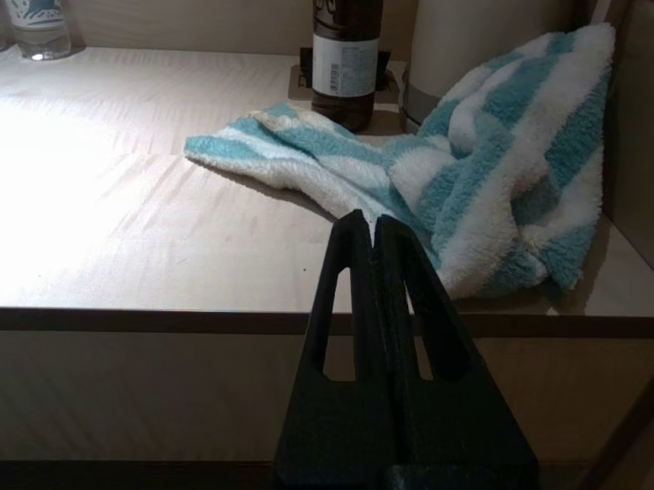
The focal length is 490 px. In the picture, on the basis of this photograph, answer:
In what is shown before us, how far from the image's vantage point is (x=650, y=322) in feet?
1.007

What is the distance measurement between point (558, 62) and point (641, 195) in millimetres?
117

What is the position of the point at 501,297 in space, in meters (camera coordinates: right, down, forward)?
(0.111, 0.034, 0.310)

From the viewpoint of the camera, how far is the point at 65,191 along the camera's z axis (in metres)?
0.393

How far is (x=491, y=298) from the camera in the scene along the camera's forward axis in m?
0.308

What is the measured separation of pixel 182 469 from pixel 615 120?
1.433 feet

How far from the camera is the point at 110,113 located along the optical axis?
0.518 metres

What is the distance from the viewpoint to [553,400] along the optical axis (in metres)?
0.348

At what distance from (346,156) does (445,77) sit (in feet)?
0.422

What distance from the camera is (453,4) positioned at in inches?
16.50

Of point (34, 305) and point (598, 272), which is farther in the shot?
point (598, 272)

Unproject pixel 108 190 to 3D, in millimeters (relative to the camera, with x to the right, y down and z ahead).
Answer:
(-176, -44, 396)

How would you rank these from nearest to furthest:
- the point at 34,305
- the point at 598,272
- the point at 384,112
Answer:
1. the point at 34,305
2. the point at 598,272
3. the point at 384,112

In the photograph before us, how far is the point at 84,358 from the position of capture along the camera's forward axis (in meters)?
0.310

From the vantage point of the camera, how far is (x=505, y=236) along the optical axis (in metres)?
0.278

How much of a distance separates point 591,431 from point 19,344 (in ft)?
1.348

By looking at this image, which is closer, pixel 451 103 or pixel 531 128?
pixel 531 128

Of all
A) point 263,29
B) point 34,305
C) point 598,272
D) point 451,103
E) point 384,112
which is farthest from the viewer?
point 263,29

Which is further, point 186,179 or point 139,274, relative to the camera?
point 186,179

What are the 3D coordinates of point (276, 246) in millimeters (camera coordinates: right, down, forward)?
(-36, 1, 347)

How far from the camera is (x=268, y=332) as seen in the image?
30.2 cm

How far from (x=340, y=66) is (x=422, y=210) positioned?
209mm

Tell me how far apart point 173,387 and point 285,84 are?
41.4 cm
